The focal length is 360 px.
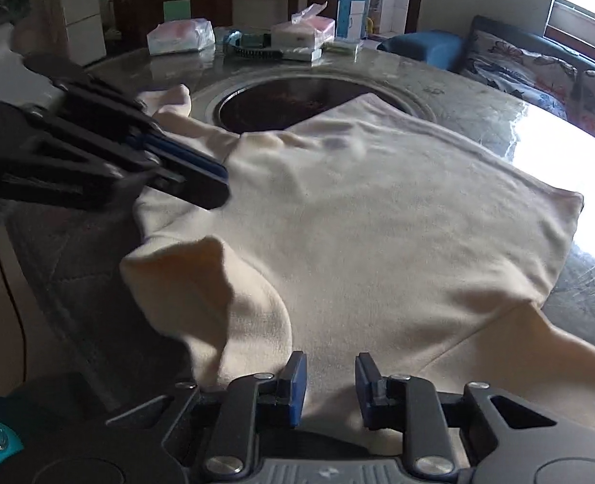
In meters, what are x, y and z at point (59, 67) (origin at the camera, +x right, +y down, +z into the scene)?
(-0.141, -0.105, 0.157)

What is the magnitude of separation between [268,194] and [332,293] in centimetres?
9.8

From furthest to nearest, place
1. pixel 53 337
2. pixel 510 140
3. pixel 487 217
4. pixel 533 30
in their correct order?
pixel 533 30 > pixel 510 140 > pixel 487 217 > pixel 53 337

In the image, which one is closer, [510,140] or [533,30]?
[510,140]

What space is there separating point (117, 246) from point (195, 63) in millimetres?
463

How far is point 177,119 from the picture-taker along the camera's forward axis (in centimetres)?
34.0

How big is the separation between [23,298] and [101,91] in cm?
15.7

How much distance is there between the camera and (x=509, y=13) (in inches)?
57.72

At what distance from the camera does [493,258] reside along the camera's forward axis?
219 millimetres

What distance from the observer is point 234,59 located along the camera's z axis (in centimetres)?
57.0

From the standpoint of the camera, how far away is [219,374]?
0.139 meters

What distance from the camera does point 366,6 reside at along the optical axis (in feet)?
10.083

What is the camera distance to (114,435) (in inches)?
2.25

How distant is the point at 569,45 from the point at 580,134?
1904mm

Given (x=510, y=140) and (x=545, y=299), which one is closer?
(x=545, y=299)

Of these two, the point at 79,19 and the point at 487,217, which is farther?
the point at 79,19

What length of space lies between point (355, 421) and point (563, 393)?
0.121 metres

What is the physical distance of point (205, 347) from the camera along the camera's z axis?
151mm

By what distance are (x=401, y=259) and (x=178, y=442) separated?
0.180m

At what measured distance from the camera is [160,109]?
35.6 centimetres

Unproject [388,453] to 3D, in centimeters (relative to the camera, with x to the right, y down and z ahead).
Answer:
(3.7, 9.0, 13.0)

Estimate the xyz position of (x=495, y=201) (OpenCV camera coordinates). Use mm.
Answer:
(165, -37, 268)

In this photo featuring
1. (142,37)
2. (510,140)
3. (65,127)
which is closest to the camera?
(65,127)
